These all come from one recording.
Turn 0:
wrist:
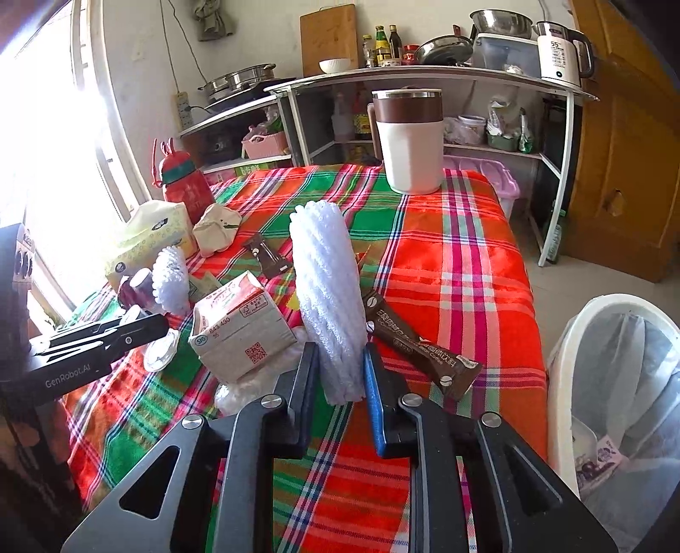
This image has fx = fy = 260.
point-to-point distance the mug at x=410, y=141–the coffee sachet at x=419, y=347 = 0.234 metres
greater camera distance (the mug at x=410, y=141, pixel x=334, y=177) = pixel x=334, y=177
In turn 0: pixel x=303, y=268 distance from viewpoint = 0.131 metres
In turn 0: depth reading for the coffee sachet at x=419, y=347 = 0.144 metres
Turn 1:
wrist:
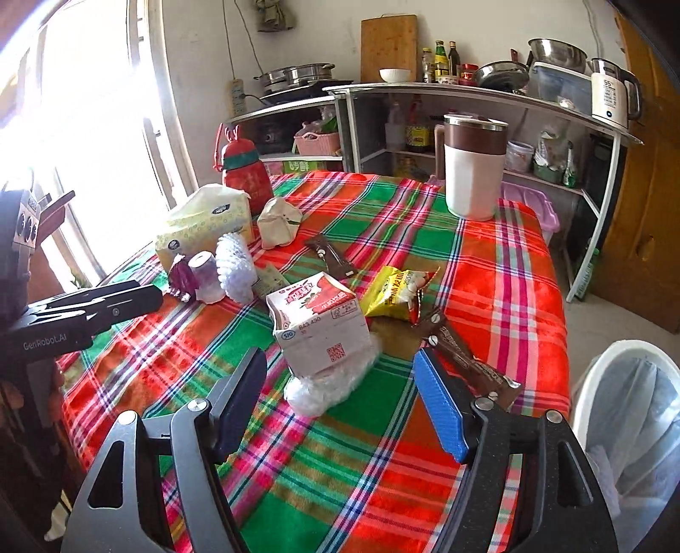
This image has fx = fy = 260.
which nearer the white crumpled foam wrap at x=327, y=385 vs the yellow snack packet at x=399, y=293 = the white crumpled foam wrap
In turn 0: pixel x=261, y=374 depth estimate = 0.133 metres
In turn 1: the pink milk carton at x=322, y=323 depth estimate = 0.140 metres
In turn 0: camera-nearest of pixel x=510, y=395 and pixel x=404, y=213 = pixel x=510, y=395
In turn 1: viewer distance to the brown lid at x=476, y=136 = 0.239 metres
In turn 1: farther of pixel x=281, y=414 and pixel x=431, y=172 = pixel x=431, y=172
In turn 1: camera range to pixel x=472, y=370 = 0.148 metres
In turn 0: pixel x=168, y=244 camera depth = 0.270 metres
